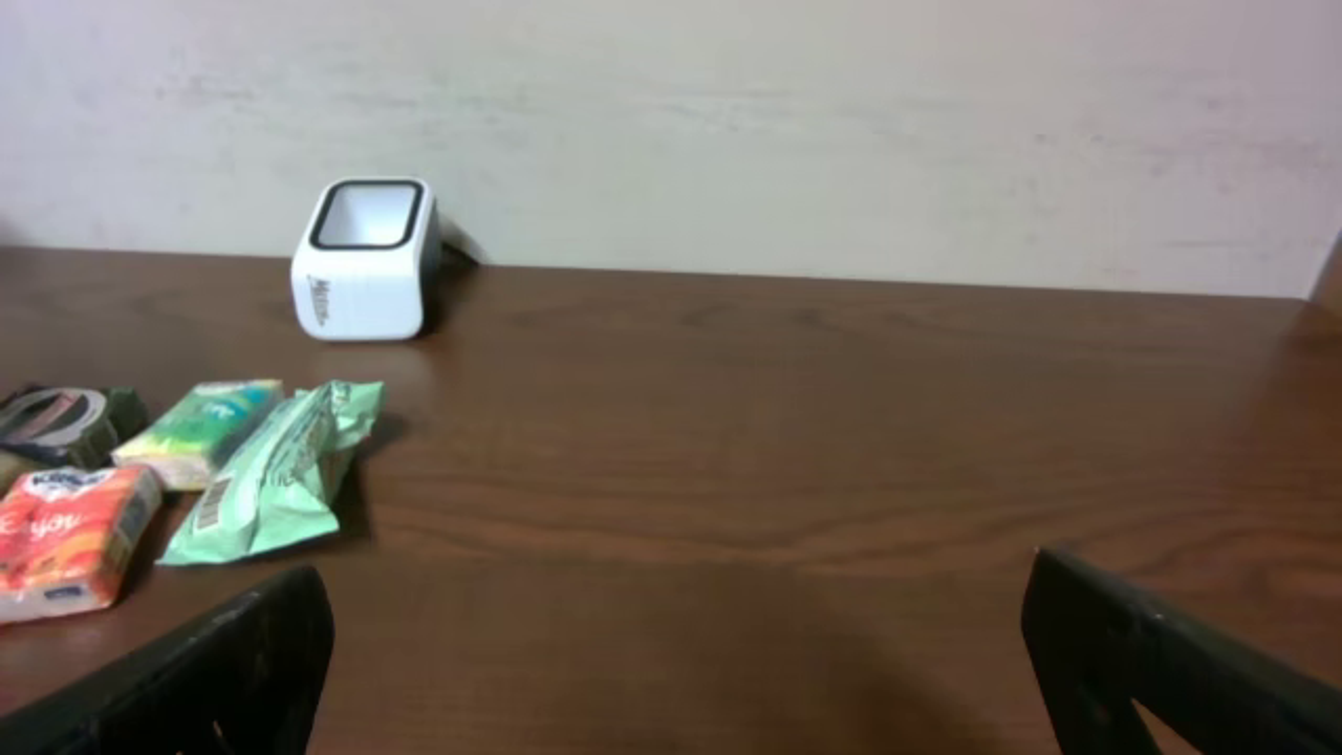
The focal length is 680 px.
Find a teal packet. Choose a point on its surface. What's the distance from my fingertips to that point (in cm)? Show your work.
Where the fingertips would meet: pixel (663, 624), depth ≈ 9.5 cm
Teal packet: pixel (263, 506), depth ≈ 29.8 cm
Forward = object depth - fingertip depth = 29.8 - 9.5 = 20.3 cm
Right of the fingertips ≈ -17.7 cm
Down from the fingertips ≈ 2.3 cm
Distance = √(forward² + right² + down²) = √(20.3² + (-17.7)² + 2.3²) = 27.0 cm
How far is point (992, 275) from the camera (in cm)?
60.7
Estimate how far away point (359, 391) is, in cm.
36.3
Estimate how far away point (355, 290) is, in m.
0.47
